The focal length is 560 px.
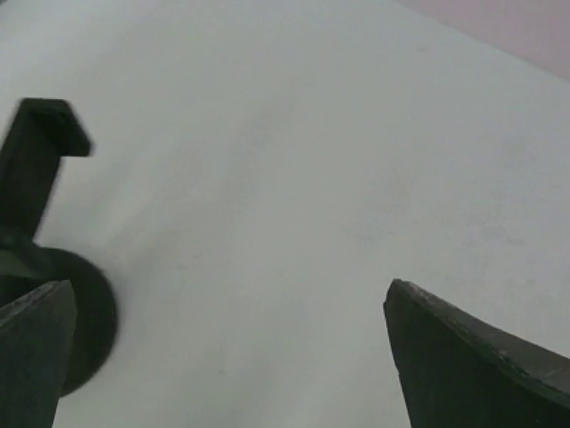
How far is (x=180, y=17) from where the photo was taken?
58.0cm

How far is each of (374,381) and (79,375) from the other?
0.204 m

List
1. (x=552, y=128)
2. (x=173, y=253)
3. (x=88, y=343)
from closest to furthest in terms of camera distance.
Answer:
(x=88, y=343) < (x=173, y=253) < (x=552, y=128)

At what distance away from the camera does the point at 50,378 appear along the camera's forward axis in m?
0.125

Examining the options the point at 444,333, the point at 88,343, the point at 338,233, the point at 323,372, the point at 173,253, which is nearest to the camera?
the point at 444,333

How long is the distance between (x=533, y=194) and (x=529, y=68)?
6.72 inches

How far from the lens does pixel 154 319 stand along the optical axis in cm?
39.7

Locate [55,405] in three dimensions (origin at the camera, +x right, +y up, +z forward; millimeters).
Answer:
(-54, -45, 126)

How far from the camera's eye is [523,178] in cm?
53.5

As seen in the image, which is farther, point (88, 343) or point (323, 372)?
point (323, 372)

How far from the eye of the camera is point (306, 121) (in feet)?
1.737

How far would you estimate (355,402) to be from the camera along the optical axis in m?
0.391

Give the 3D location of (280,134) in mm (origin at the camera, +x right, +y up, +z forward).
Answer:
(-5, 72, 515)

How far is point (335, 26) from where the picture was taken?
61.2 centimetres

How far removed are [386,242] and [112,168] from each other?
0.236 metres

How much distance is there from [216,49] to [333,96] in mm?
127

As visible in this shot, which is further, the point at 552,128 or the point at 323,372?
the point at 552,128

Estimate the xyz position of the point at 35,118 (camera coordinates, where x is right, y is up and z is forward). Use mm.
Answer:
(-108, 41, 234)

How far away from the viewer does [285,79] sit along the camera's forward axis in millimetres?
555

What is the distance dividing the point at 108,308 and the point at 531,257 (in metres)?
0.347

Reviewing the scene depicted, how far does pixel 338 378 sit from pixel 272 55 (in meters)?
0.329

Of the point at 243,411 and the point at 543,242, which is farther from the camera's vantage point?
the point at 543,242

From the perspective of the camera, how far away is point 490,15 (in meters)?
0.608
